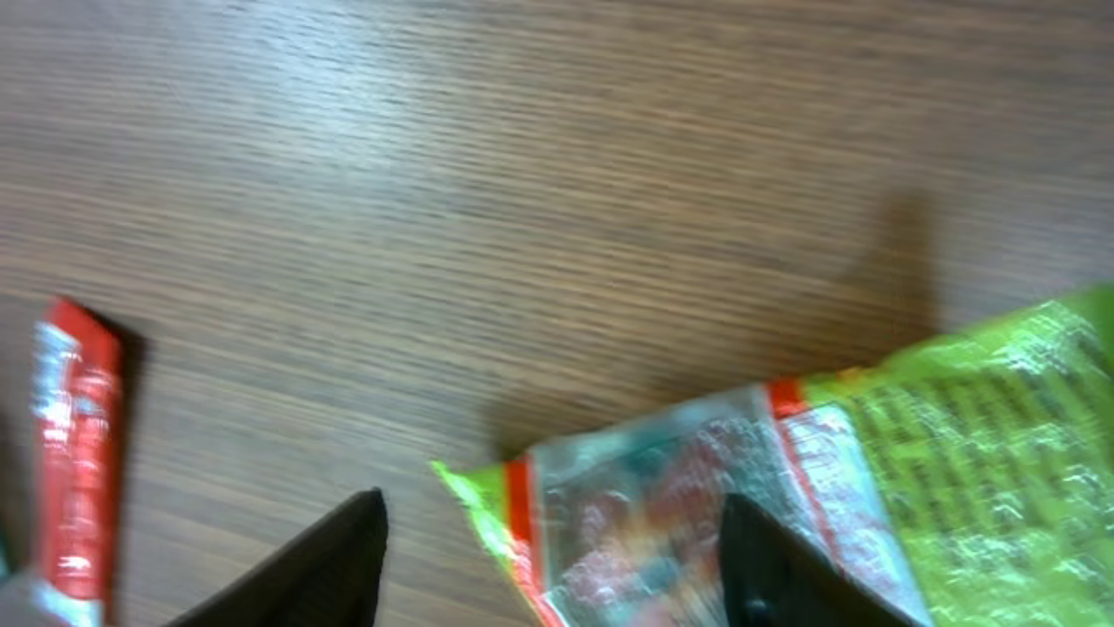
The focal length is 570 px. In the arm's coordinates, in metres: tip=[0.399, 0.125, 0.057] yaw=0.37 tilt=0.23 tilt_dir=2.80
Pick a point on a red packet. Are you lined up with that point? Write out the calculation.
Red packet: pixel (75, 394)
Where the gripper would land: (595, 372)
Gap right in the picture ≈ -0.180 m
Gap up in the picture ≈ -0.022 m
Picture right, in the arm's axes = (cos(yaw), sin(yaw)) = (cos(0.37), sin(0.37)) = (0.932, 0.362)
Picture up, in the arm's axes = (-sin(yaw), cos(yaw)) = (-0.362, 0.932)
Move = gap right × picture right + gap up × picture up = -0.180 × (0.932, 0.362) + (-0.022) × (-0.362, 0.932) = (-0.160, -0.086) m
Target = tip + move = (0.399, 0.125) + (-0.160, -0.086) = (0.239, 0.039) m
Distance to move = √((-0.160)² + (-0.086)²) = 0.182 m
Lined up (within 0.02 m)? 0.182 ≥ 0.02, so no
